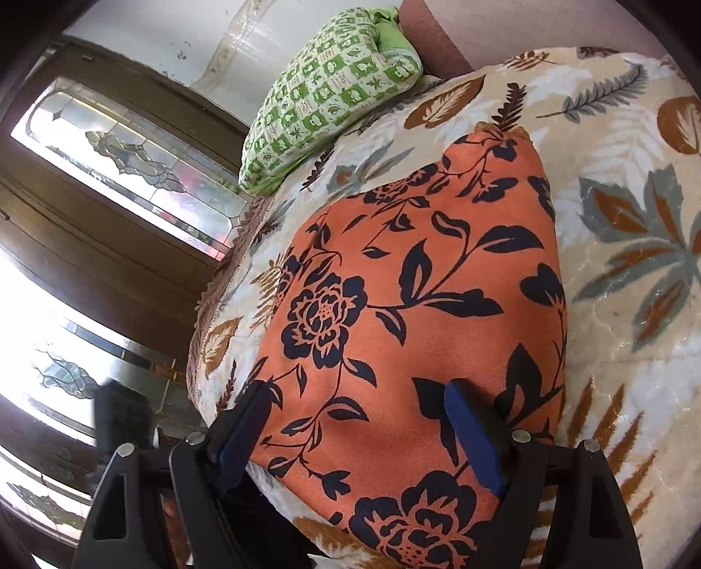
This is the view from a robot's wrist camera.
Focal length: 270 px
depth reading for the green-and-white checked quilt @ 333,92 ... 0.37 meters
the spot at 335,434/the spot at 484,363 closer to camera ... the spot at 484,363
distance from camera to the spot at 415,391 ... 0.11 meters
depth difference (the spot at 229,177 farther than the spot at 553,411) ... 0.88 meters
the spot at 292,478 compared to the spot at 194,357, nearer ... the spot at 292,478
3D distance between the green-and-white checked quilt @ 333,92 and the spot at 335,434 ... 0.51 meters
